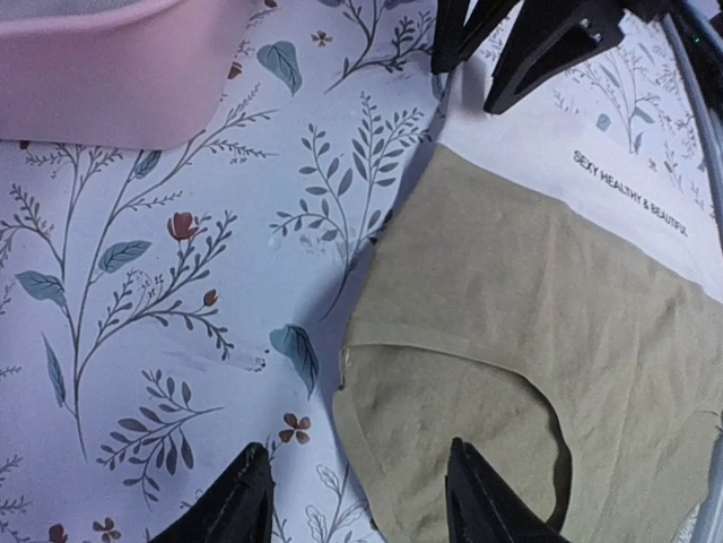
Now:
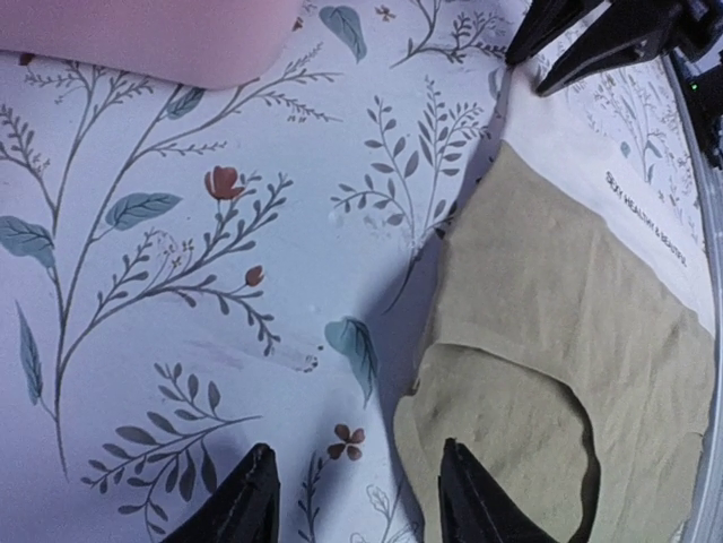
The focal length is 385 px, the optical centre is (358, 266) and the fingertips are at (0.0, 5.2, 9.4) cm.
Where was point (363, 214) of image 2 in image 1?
[299, 235]
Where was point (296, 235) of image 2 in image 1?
[242, 261]
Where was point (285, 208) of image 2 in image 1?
[231, 240]
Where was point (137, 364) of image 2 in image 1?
[129, 372]
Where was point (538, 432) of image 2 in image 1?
[491, 420]
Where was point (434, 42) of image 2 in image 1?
[372, 56]
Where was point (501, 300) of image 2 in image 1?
[439, 298]
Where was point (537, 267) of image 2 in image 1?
[481, 262]
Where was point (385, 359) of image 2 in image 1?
[325, 358]
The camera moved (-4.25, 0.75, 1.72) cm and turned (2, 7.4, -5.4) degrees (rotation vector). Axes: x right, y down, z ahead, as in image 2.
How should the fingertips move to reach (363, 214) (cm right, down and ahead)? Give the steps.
In image 1: (299, 235)
Lens distortion: small
Corrected for the turn = (299, 235) rotated by (-2, -7.4, 5.4) degrees = (250, 240)
Disparity in x = 250 - 363 = -113 px
Pixels from centre = 250 - 358 = -108 px
Depth = (focal length * move right - pixels from centre * move ahead) / disparity = (385 * (-4.25) - (-108) * 1.72) / (-113) = (-1636.25 - (-185.76)) / (-113) = -1450.49 / (-113) = 12.8 cm
Right of the camera = (x - centre x) * depth / focal length = (363 - 358) * 12.8 / 385 = 0.2 cm
Down from the camera = (y - centre y) * depth / focal length = (214 - 266) * 12.8 / 385 = -1.7 cm
From the fingertips = (right, down, depth) - fingertips = (0.2, -1.7, 12.8) - (0.0, 5.2, 9.4) = (0.2, -6.9, 3.4) cm
Between the fingers? no
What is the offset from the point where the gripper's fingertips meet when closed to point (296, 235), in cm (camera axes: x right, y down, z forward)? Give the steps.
In image 1: (242, 261)
Lens distortion: small
Corrected for the turn = (242, 261) rotated by (-2, -7.4, 5.4) degrees = (186, 261)
Disparity in x = 186 - 296 = -110 px
Pixels from centre = 186 - 358 = -172 px
Depth = (focal length * move right - pixels from centre * move ahead) / disparity = (385 * (-4.25) - (-172) * 1.72) / (-110) = (-1636.25 - (-295.84)) / (-110) = -1340.41 / (-110) = 12.2 cm
Right of the camera = (x - centre x) * depth / focal length = (296 - 358) * 12.2 / 385 = -2.0 cm
Down from the camera = (y - centre y) * depth / focal length = (235 - 266) * 12.2 / 385 = -1.0 cm
From the fingertips = (right, down, depth) - fingertips = (-2.0, -1.0, 12.2) - (0.0, 5.2, 9.4) = (-2.0, -6.2, 2.8) cm
Between the fingers? no
